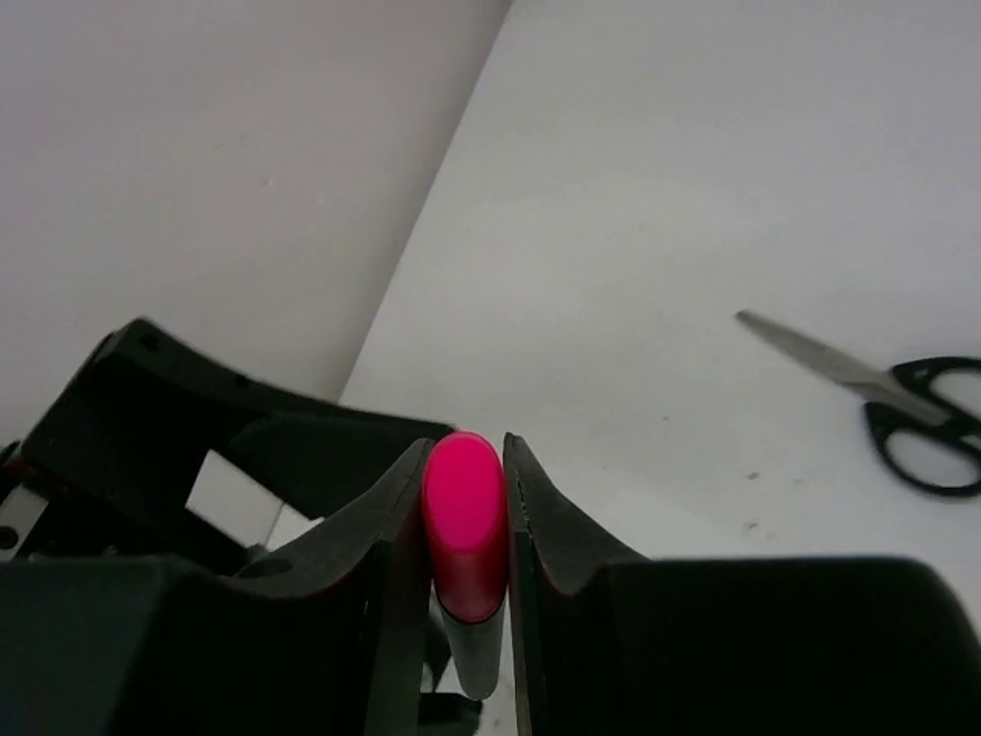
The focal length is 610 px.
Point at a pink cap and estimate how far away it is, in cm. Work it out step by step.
Location: (465, 505)
Endpoints: (426, 528), (504, 526)
Size in the image = sqrt((504 - 426)^2 + (528 - 526)^2) = 78 px
Real size: about 1.2 cm
Distance from the camera = focal length * real size / size in the image = 610 * 1.2 / 78 = 9.4 cm
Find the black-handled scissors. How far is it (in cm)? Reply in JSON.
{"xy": [905, 405], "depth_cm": 28.3}
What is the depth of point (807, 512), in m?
0.306
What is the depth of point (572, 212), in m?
0.521
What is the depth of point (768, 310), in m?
0.355
